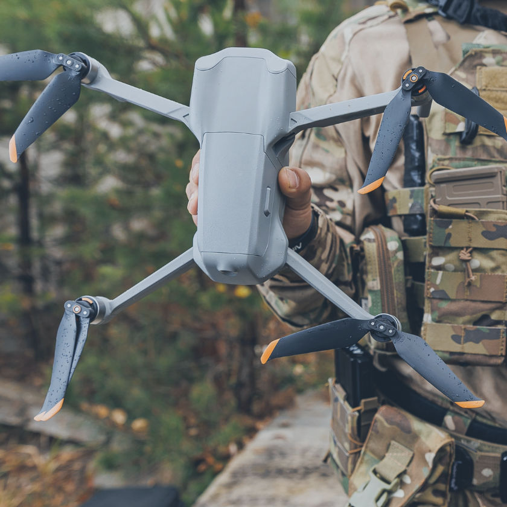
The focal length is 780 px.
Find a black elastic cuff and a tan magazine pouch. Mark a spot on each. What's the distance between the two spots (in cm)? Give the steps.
Black elastic cuff: pixel (305, 235), depth ≈ 72.3 cm
Tan magazine pouch: pixel (348, 429), depth ≈ 82.7 cm
Gap across the image ≈ 21.0 cm
Depth gap = 82.7 - 72.3 = 10.4 cm
Straight-line distance = √(gap across the image² + depth gap²) = √(21.0² + 10.4²) = 23.4 cm
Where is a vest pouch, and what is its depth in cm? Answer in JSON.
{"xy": [382, 279], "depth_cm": 78.4}
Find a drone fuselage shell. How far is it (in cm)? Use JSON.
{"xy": [241, 162], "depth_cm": 63.8}
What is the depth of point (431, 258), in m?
0.767
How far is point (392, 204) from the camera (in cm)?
80.5
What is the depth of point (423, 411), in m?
0.804
